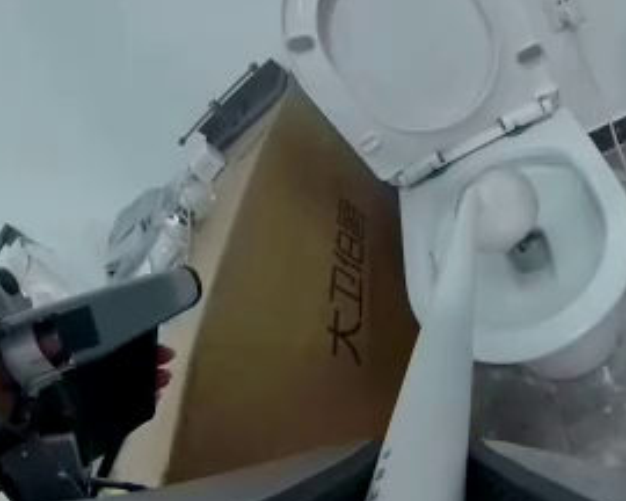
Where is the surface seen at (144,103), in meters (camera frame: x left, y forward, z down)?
(0.447, 0.896, -0.371)

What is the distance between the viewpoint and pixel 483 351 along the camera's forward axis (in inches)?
15.52

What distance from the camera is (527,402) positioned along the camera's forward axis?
0.625 metres

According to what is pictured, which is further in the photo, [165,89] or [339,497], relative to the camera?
[165,89]

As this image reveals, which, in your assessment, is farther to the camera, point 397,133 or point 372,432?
point 397,133

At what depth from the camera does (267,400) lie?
1.343ft

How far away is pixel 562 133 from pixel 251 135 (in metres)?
0.601

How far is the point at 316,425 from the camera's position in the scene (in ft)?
1.434

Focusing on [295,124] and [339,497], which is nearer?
[339,497]

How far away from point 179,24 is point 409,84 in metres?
0.557

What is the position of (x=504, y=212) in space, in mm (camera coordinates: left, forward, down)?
(-192, 322, -41)

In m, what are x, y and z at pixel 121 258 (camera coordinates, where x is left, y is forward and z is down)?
(0.379, 0.701, 0.014)

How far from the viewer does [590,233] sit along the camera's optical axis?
0.439 metres

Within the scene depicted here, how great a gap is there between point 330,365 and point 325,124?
0.550 metres

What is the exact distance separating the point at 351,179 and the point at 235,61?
1.273ft

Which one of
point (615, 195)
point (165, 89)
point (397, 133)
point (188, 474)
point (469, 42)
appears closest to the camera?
point (188, 474)

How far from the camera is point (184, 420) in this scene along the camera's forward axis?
12.90 inches

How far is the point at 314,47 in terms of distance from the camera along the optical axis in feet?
1.678

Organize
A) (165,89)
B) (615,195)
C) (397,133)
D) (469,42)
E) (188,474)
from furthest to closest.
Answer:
(165,89) > (397,133) > (469,42) > (615,195) > (188,474)

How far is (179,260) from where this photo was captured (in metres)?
0.601

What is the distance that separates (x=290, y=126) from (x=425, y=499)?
695mm

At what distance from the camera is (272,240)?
0.530m

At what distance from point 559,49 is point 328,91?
572 millimetres
